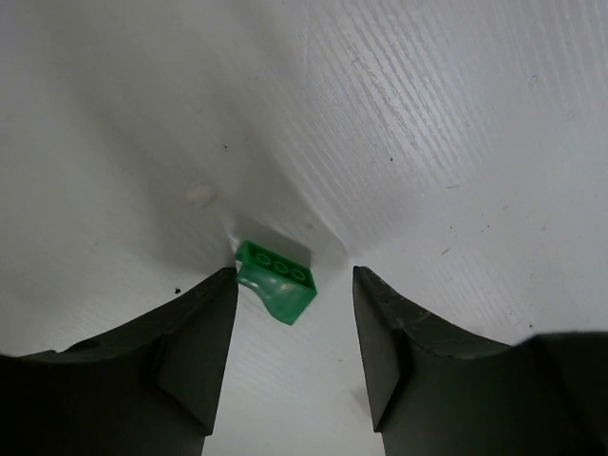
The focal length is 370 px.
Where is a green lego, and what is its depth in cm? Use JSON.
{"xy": [283, 284], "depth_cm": 13.8}
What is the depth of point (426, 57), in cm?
12.0
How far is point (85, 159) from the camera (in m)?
0.12
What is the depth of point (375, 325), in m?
0.09
